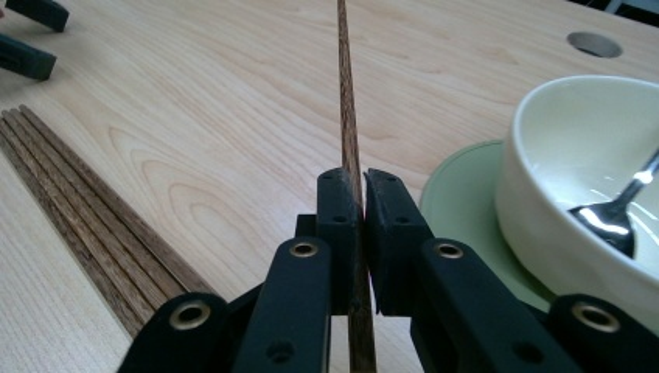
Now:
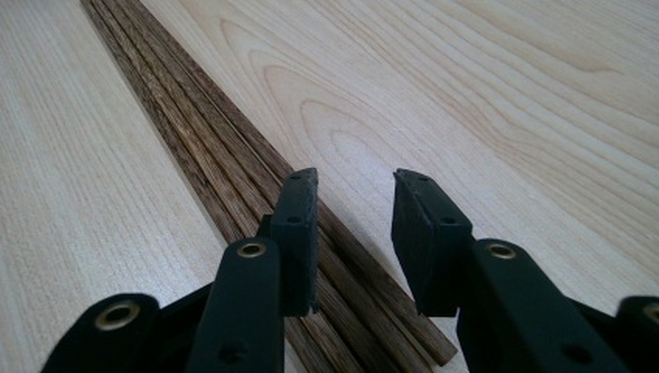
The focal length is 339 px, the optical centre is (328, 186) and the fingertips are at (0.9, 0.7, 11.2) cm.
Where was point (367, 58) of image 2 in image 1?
[222, 147]
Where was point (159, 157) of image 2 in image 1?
[53, 243]
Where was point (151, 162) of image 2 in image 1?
[46, 247]
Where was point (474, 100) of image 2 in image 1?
[297, 169]
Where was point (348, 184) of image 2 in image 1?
[204, 246]
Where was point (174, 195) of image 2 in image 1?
[65, 270]
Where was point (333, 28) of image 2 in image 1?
[198, 126]
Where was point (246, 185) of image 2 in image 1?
[121, 254]
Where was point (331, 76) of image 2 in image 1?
[194, 164]
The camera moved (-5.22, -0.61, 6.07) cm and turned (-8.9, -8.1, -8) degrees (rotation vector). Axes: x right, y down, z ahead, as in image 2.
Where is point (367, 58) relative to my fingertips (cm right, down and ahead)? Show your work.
Match in image 1: (222, 147)
Lens distortion: small
Without the rotation = (222, 147) rotated by (8.9, 8.1, 8) degrees = (280, 83)
Disparity in x = 280 - 367 = -87 px
Pixels from centre = 280 - 328 = -48 px
Depth = (focal length · move right - pixels from centre · move ahead) / disparity = (339 · (-5.22) - (-48) · 6.07) / (-87) = (-1769.58 - (-291.36)) / (-87) = -1478.22 / (-87) = 17.0 cm
Right of the camera = (x - centre x) · depth / focal length = (367 - 328) · 17.0 / 339 = 2.0 cm
Down from the camera = (y - centre y) · depth / focal length = (58 - 186) · 17.0 / 339 = -6.4 cm
From the fingertips = (right, down, depth) - fingertips = (2.0, -6.4, 17.0) - (0.9, 0.7, 11.2) = (1.1, -7.1, 5.8) cm
Between the fingers? no
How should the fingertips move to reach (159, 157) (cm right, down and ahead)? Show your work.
Match in image 1: (53, 243)
Lens distortion: small, but there's too little parallax to triangulate reliably
Depth by eye ≈ 14.0 cm
Right of the camera = (x - centre x) · depth / focal length = (159 - 328) · 14.0 / 339 = -7.0 cm
Down from the camera = (y - centre y) · depth / focal length = (157 - 186) · 14.0 / 339 = -1.2 cm
From the fingertips = (right, down, depth) - fingertips = (-7.0, -1.2, 14.0) - (0.9, 0.7, 11.2) = (-7.9, -1.9, 2.8) cm
Between the fingers? no
